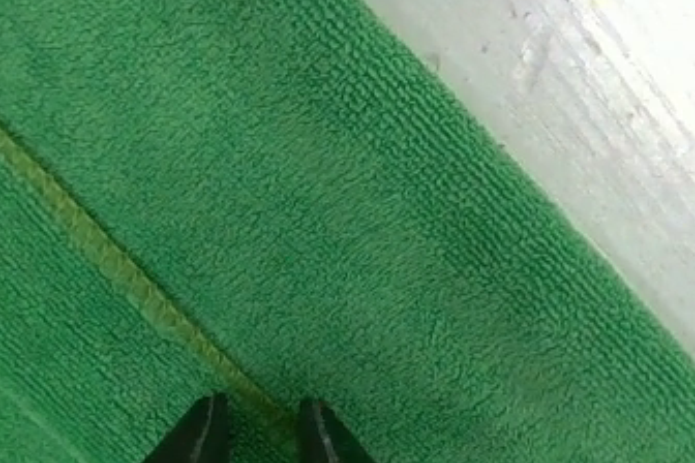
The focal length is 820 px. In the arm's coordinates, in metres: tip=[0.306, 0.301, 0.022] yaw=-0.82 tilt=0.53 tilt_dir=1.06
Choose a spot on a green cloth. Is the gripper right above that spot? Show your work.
Green cloth: pixel (1, 135)
Going straight down, the gripper lands at: (267, 400)
Offset right in the image ≈ -0.048 m
Offset up in the image ≈ 0.049 m
Image right, in the arm's axes = (cos(yaw), sin(yaw)) = (cos(-0.82), sin(-0.82)) = (0.682, -0.731)
Image up, in the arm's axes = (-sin(yaw), cos(yaw)) = (0.731, 0.682)
Move = offset right * image right + offset up * image up = -0.048 * (0.682, -0.731) + 0.049 * (0.731, 0.682) = (0.003, 0.069) m
Target = tip + move = (0.306, 0.301) + (0.003, 0.069) = (0.309, 0.370) m
Distance to move = sqrt(0.003^2 + 0.069^2) = 0.069 m
Lined up (within 0.02 m)? 0.069 >= 0.02, so no
